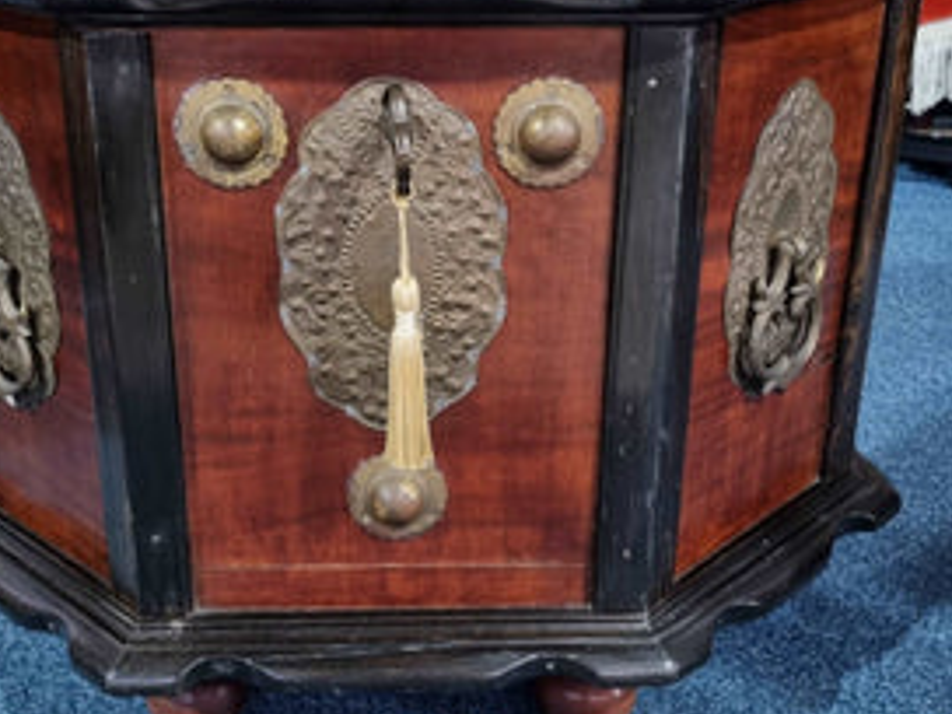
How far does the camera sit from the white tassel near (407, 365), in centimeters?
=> about 100.8 cm
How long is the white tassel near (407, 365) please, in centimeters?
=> about 15.2 cm
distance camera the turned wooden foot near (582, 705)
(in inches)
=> about 45.2 in
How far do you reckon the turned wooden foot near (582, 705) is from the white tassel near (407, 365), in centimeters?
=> about 28.0 cm
